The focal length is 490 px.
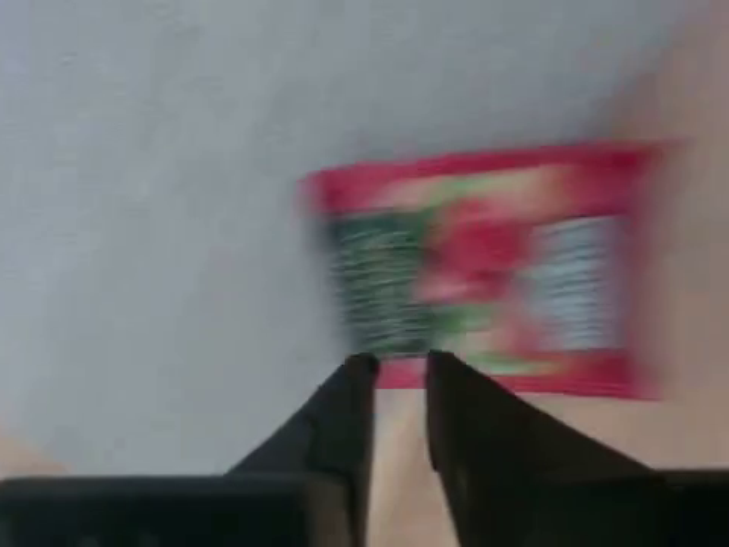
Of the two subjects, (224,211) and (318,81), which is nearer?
(318,81)

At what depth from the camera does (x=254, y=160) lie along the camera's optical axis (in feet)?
0.428

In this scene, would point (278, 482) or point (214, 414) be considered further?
point (214, 414)

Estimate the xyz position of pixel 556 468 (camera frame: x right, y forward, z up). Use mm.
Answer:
(22, 58, -23)

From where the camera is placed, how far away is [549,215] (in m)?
0.108

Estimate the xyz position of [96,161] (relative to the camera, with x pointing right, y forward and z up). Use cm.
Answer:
(-8.1, 14.6, 3.4)

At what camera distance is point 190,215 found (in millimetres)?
143

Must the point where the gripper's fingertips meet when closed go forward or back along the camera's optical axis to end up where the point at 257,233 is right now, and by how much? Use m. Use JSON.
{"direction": "forward", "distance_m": 0.029}

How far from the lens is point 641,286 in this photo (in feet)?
0.360

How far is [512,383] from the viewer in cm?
12.9

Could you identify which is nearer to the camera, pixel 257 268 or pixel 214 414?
pixel 257 268

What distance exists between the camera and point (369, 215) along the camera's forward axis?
0.398ft

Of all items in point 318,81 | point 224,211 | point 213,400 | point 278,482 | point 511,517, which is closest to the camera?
point 278,482

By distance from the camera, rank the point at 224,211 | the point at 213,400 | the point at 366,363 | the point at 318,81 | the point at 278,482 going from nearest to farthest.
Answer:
1. the point at 278,482
2. the point at 366,363
3. the point at 318,81
4. the point at 224,211
5. the point at 213,400

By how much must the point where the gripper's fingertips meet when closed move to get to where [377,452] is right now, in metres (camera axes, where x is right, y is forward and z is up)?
(-0.002, 0.047, -0.037)

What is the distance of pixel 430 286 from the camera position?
122mm

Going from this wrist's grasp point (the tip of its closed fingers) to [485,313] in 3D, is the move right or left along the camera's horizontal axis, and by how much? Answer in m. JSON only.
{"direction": "right", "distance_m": 0.023}

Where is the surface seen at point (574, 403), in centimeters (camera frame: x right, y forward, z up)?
(5.4, 12.7, -3.3)

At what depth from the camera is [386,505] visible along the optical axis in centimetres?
16.5

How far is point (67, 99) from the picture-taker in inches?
5.52

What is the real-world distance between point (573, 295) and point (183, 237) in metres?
0.109

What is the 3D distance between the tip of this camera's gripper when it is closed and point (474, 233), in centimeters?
3.5

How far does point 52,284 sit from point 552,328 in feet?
0.546

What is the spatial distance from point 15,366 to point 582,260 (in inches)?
8.53

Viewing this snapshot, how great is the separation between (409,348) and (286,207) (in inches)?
1.99

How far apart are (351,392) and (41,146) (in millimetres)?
134

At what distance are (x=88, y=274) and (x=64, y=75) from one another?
0.210 ft
